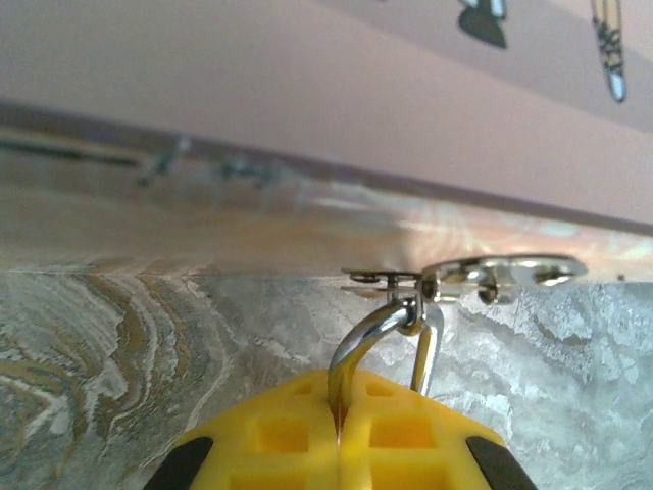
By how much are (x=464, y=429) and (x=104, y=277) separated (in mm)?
84

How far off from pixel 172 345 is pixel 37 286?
0.106 feet

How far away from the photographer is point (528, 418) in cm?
15.3

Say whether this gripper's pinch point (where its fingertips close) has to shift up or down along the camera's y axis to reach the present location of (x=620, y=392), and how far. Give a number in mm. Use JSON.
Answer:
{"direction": "down", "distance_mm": 33}

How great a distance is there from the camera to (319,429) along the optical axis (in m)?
0.07

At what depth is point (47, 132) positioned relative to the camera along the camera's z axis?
1.29 inches

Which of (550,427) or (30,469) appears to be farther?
(550,427)

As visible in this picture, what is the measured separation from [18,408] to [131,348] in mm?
24

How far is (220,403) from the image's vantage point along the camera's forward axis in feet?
0.34

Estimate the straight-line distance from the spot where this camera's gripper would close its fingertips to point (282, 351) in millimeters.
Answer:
25

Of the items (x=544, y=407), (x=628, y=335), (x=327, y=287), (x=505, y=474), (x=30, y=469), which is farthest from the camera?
(x=628, y=335)

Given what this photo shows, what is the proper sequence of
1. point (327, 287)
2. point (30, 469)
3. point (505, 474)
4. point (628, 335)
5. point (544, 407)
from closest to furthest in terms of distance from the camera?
point (505, 474) → point (30, 469) → point (327, 287) → point (544, 407) → point (628, 335)

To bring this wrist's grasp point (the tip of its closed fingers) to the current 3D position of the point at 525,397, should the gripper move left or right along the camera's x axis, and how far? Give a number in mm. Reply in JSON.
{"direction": "right", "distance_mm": 74}

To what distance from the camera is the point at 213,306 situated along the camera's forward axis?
105 mm

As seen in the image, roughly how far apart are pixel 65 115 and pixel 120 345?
0.07 metres

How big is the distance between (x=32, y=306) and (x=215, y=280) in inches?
1.59

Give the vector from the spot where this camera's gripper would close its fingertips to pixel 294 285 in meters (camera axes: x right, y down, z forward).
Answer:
(-0.012, -0.024, 0.024)

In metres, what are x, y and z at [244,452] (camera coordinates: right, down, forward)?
(-0.013, 0.031, 0.060)

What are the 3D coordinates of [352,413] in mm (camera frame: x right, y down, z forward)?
(4, 30, 71)

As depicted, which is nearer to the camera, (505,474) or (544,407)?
(505,474)

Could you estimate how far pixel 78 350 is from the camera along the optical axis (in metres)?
0.09

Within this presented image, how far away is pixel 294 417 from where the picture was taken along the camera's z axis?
7.0 cm

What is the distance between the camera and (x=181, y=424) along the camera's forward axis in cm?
9.8

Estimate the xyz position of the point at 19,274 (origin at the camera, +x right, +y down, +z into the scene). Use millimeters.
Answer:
(-68, 6, 87)

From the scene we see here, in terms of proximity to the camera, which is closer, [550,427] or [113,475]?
[113,475]

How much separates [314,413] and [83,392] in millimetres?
56

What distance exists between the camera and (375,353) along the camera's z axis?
126 millimetres
